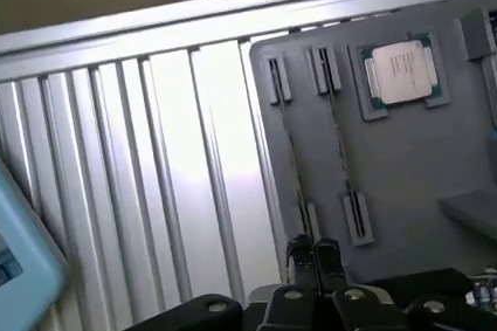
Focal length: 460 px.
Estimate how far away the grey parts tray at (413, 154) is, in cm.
34.2
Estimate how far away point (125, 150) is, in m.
0.353
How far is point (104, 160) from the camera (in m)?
0.353
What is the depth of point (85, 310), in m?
0.349
